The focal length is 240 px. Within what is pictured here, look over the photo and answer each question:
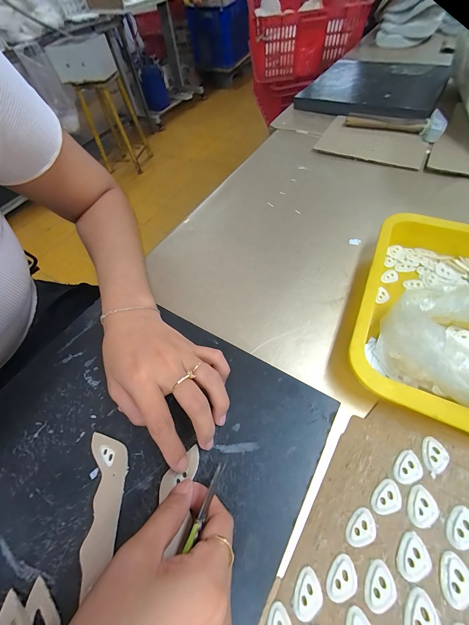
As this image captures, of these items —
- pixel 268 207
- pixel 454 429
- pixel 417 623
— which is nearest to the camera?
pixel 417 623

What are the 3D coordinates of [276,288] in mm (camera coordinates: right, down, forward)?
(56, -33, 328)

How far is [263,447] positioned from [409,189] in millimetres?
496

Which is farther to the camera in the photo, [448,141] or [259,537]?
[448,141]

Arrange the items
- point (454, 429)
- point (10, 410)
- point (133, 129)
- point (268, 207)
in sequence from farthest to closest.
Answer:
point (133, 129), point (268, 207), point (10, 410), point (454, 429)

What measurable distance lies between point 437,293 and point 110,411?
34.8 centimetres

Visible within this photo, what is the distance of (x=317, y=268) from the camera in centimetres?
34.2

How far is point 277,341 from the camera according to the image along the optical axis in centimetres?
28.2

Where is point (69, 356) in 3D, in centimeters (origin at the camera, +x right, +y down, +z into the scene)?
(-18.4, 4.9, 27.0)

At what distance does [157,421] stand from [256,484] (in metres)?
0.095

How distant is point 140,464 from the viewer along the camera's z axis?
20.9 centimetres

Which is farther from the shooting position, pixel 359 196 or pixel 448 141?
pixel 448 141

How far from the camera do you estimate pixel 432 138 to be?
18.64 inches

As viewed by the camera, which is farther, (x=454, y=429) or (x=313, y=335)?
(x=313, y=335)

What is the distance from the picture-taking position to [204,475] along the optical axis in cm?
19.9

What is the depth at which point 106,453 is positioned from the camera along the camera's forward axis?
0.213m

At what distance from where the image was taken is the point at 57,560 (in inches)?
7.08

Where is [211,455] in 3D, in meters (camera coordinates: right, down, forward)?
(-0.019, 0.122, 0.208)

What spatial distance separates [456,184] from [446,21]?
0.892m

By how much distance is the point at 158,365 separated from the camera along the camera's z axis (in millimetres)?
195

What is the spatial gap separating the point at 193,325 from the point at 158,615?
0.210 m

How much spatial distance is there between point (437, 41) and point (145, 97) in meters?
2.188

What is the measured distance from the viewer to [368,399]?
24.2 cm
